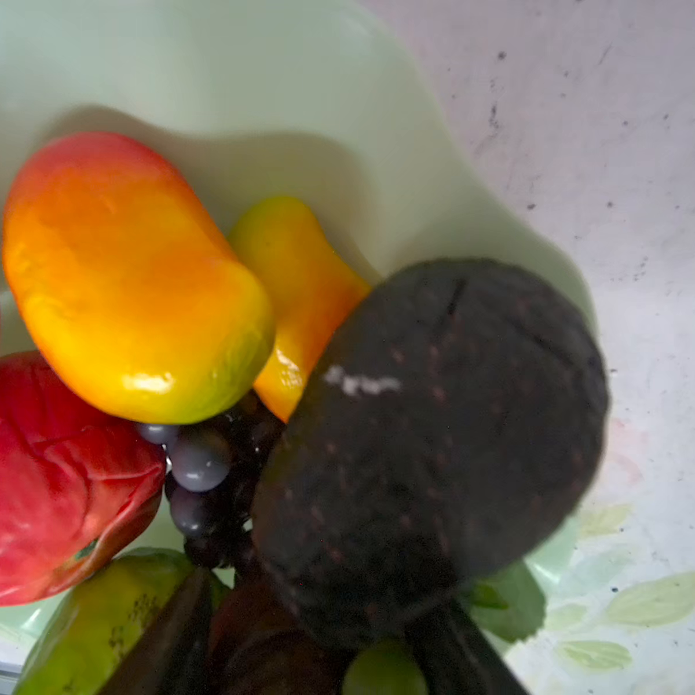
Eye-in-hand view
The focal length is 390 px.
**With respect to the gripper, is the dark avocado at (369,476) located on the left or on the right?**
right

